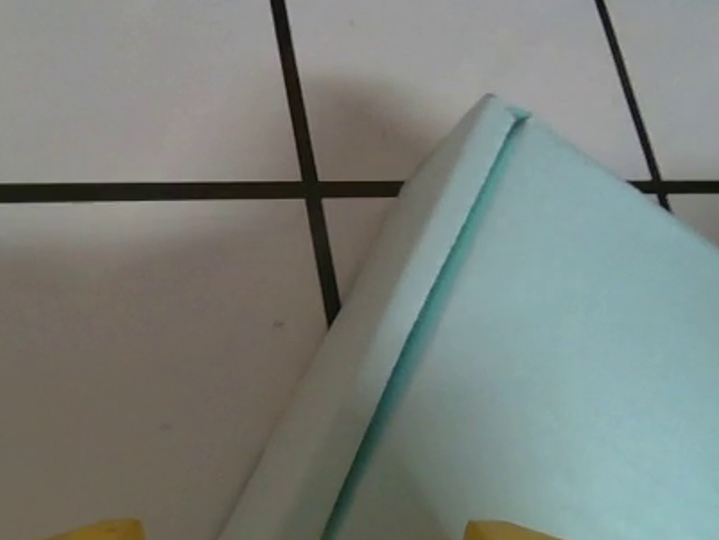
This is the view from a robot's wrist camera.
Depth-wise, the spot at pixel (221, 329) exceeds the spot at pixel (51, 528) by 0.9 inches.
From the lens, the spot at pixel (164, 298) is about 5.2 inches away.
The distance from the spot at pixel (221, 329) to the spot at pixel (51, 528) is 1.8 inches.
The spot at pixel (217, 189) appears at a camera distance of 5.7 inches.
